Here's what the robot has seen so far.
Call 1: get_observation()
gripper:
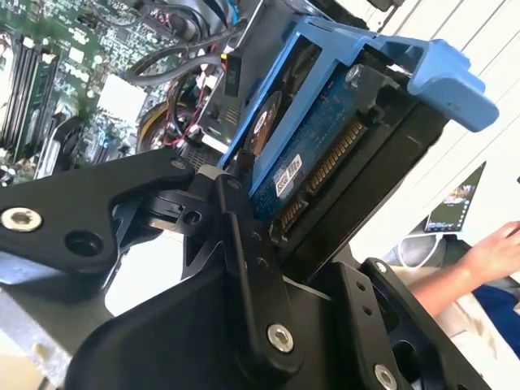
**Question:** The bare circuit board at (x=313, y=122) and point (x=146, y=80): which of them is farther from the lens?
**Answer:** Point (x=146, y=80) is the farther one.

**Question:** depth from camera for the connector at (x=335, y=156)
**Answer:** It's roughly 9.3 cm from the lens.

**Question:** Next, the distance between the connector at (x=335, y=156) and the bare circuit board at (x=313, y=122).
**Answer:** roughly 2.0 cm

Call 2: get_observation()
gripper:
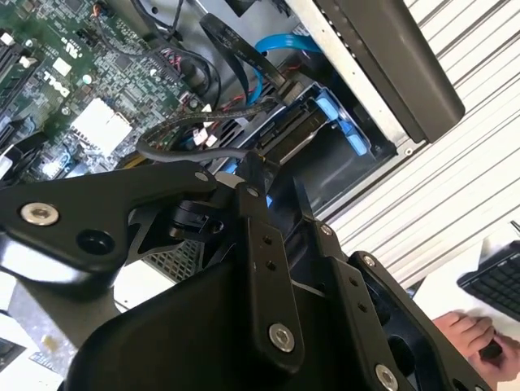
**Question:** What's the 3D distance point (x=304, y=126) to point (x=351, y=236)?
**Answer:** I get 26.7 cm.

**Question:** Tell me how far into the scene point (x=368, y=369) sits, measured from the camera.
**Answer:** The depth is 6.4 cm.

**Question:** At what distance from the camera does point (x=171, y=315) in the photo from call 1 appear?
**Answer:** It's about 6.3 cm away.

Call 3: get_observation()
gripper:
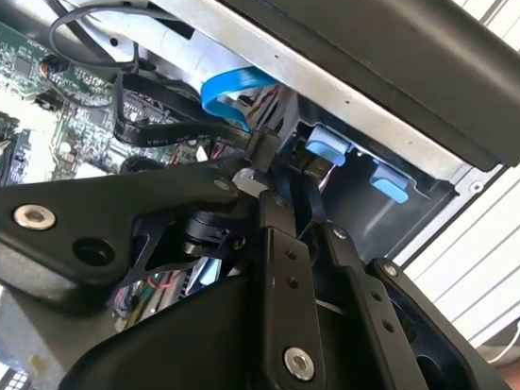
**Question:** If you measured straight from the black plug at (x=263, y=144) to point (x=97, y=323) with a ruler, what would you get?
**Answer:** I get 8.7 cm.

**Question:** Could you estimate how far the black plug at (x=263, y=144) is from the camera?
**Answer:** The camera is 13.6 cm from the black plug at (x=263, y=144).

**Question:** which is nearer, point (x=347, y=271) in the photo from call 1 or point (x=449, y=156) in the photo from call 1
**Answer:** Point (x=347, y=271) in the photo from call 1, by the look of it.

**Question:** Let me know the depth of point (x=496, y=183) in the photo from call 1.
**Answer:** Its depth is about 58.3 cm.

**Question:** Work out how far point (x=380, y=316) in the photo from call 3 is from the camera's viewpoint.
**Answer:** The depth is 8.1 cm.

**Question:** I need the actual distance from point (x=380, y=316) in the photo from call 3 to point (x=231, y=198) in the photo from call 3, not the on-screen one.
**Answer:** Estimated: 4.9 cm.

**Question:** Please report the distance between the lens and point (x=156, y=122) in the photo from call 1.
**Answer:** Roughly 32.4 cm.

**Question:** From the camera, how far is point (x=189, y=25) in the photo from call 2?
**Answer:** It's 30.2 cm away.

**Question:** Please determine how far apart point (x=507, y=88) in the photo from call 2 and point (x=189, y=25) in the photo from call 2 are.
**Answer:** roughly 35.3 cm

